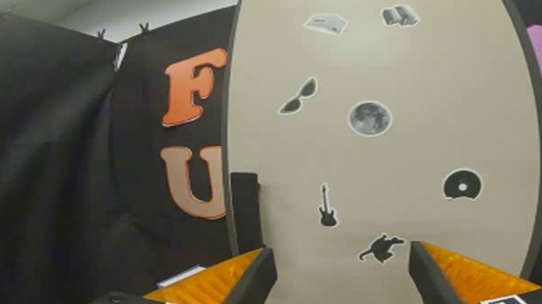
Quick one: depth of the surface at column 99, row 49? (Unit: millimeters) 1294
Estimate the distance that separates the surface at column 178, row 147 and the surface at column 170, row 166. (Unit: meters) 0.099
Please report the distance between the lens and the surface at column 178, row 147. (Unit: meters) 1.176
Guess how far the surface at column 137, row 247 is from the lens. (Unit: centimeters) 120.3
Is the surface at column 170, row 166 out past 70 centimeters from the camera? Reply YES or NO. YES
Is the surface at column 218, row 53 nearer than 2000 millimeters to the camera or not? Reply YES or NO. YES
